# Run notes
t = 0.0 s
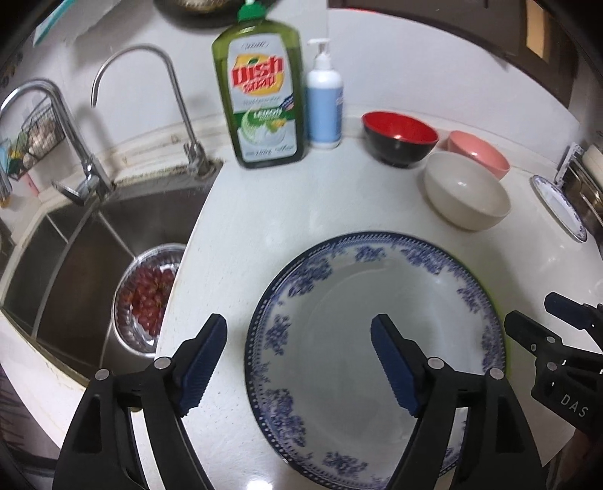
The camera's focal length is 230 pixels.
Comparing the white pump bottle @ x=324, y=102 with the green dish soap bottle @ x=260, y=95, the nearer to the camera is the green dish soap bottle.
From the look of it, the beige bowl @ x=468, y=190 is 25 cm from the camera.
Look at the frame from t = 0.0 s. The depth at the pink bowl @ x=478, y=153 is 29 cm.
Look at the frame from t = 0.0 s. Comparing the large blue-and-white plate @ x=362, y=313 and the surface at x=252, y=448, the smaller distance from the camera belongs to the surface at x=252, y=448.
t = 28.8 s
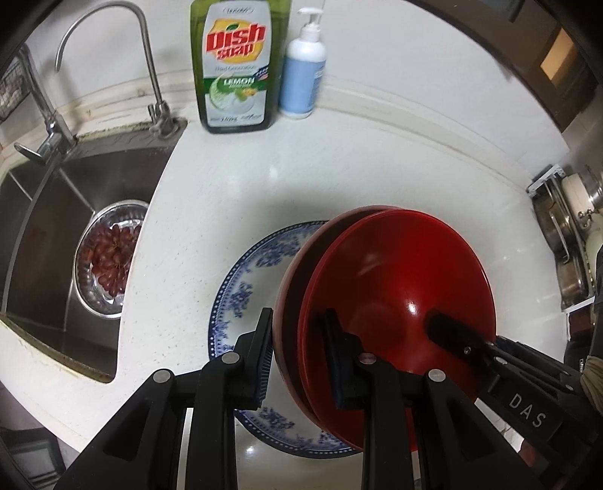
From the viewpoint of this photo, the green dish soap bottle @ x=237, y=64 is 17 cm away.
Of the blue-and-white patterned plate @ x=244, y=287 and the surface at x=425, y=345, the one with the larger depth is the blue-and-white patterned plate @ x=244, y=287.
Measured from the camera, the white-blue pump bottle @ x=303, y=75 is 23 cm away.
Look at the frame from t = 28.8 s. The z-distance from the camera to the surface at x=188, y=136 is 26 cm.
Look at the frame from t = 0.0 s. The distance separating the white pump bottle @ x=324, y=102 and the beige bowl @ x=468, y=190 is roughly 23 cm.
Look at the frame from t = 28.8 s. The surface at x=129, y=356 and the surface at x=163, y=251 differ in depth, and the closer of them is the surface at x=129, y=356.
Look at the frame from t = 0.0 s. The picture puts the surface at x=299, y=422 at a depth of 11 cm.
